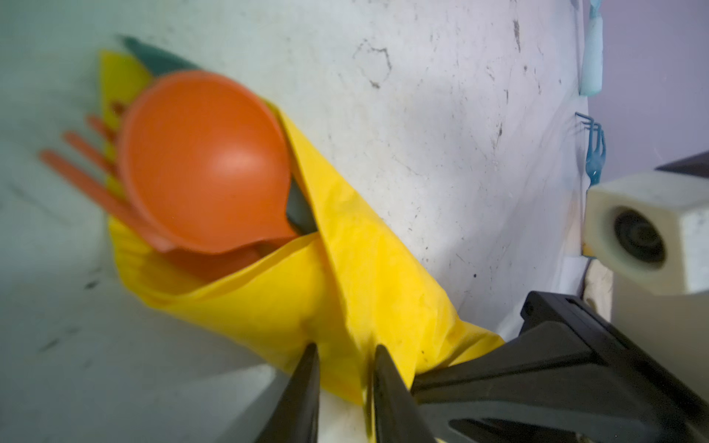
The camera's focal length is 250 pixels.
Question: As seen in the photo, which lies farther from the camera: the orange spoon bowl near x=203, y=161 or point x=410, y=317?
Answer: Point x=410, y=317

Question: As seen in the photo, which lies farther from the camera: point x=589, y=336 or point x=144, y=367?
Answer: Point x=589, y=336

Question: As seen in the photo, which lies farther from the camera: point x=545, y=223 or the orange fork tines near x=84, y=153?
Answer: Point x=545, y=223

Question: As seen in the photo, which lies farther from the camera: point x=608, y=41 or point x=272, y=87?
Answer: Point x=608, y=41

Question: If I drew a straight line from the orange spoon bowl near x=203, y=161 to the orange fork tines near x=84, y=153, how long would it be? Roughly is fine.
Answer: 3 centimetres

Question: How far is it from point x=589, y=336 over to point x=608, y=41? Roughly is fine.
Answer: 61 centimetres

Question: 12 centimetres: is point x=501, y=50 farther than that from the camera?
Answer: Yes

